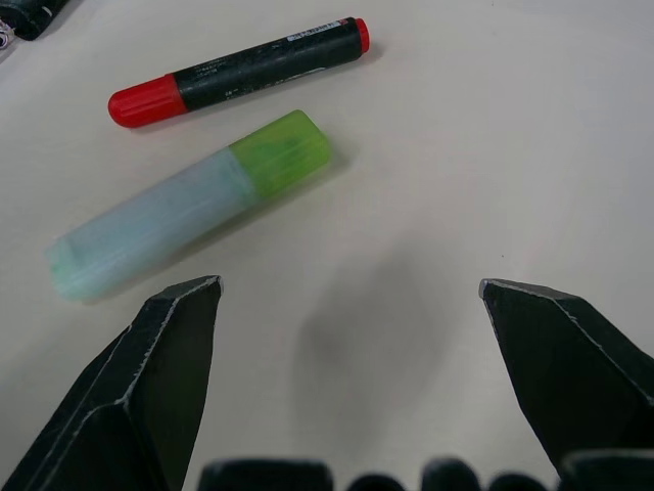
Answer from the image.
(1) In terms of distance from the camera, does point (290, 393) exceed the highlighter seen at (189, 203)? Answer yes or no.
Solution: no
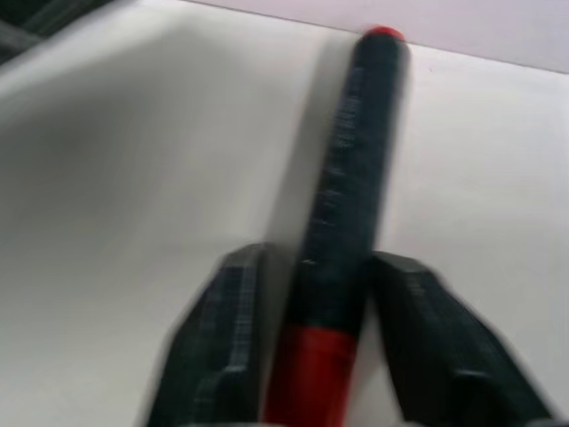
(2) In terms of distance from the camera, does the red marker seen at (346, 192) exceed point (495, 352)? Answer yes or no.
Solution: yes
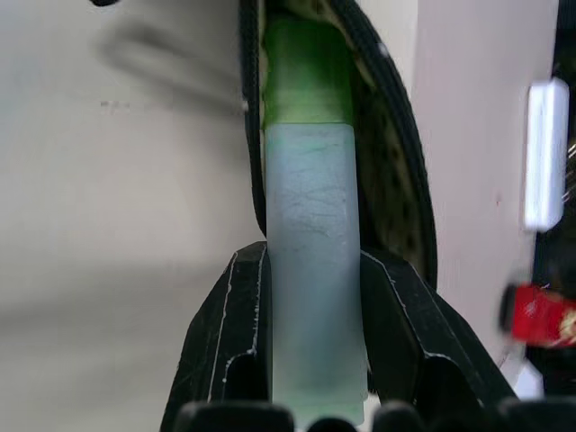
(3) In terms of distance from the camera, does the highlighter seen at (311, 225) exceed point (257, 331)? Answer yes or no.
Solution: yes
